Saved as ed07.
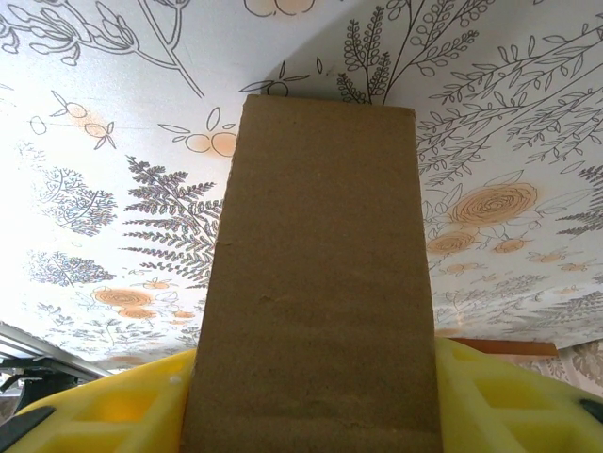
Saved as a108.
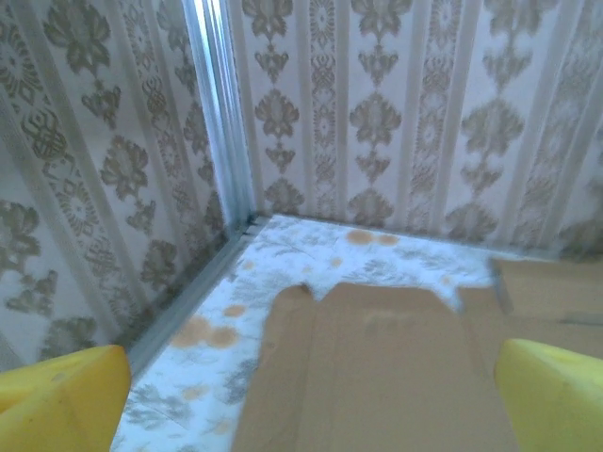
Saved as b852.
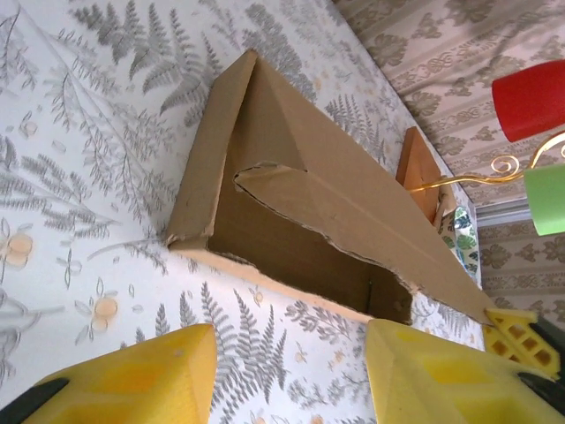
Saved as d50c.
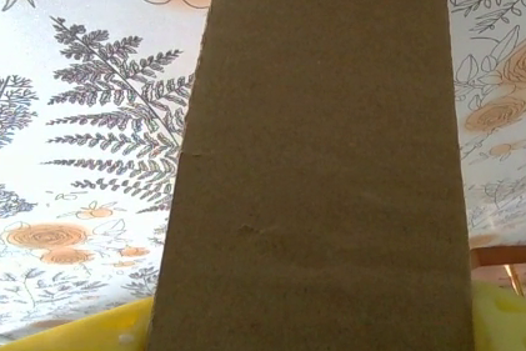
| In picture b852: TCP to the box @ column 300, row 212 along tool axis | 7.6 centimetres |
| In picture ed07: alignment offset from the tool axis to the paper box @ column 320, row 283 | right 0.2 centimetres, up 2.3 centimetres |
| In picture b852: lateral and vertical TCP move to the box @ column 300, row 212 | right 0.5 centimetres, up 0.1 centimetres |
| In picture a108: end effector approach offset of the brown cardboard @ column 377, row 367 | 19.0 centimetres |
